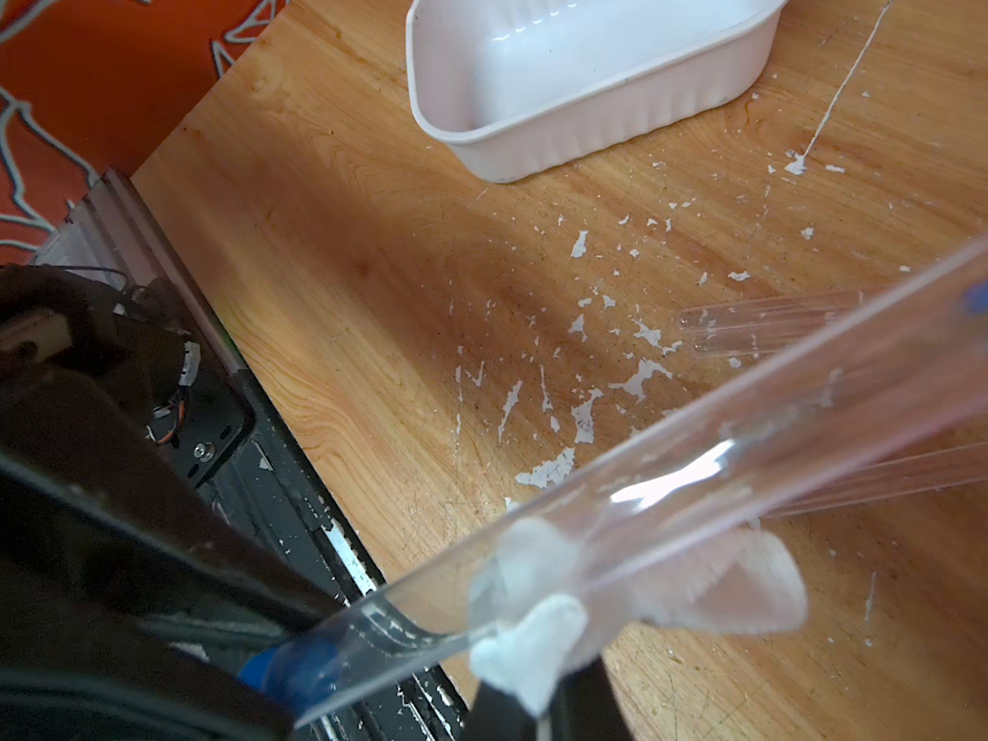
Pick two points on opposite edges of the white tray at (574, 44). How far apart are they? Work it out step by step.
Actual span ~ 23.8 cm
Edges: (407, 63), (765, 63)
Span in the image = 765 - 407 = 358 px
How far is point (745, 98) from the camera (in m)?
0.303
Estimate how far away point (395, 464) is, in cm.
29.6
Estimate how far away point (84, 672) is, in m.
0.073
